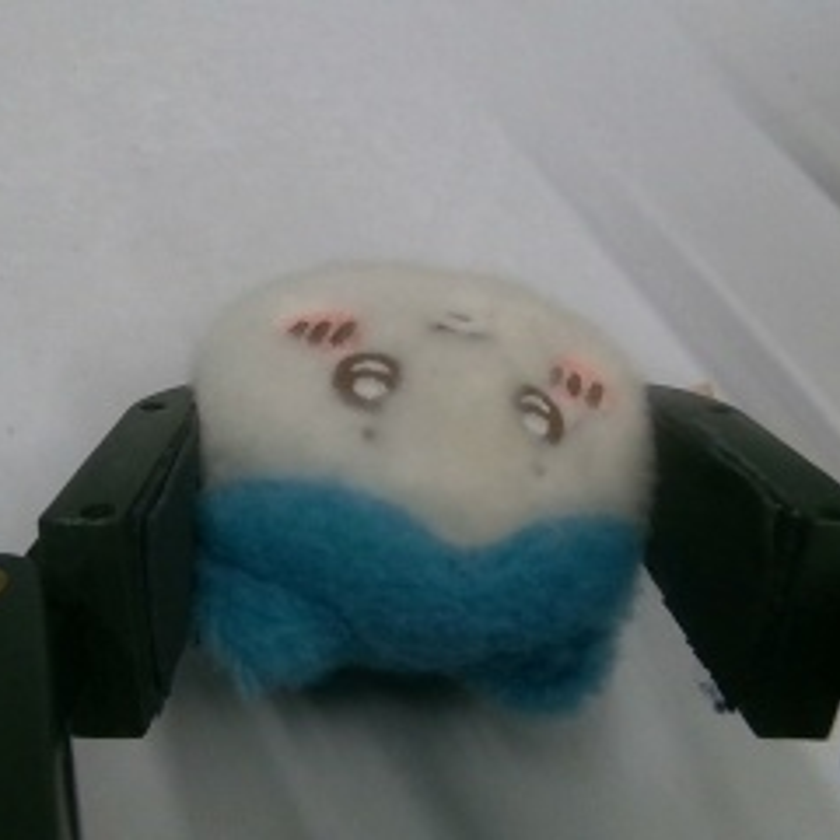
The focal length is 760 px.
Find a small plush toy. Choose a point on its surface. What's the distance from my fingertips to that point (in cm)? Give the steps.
Where the fingertips would meet: at (426, 464), depth ≈ 11.2 cm
Small plush toy: at (421, 407), depth ≈ 7.9 cm
Forward = object depth - fingertip depth = 7.9 - 11.2 = -3.3 cm
Right of the fingertips ≈ -0.3 cm
Down from the fingertips ≈ -0.8 cm
Distance = √(forward² + right² + down²) = √((-3.3)² + (-0.3)² + (-0.8)²) = 3.4 cm
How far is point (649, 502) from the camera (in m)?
0.087
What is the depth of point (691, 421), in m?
0.086
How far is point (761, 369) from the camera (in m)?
0.149
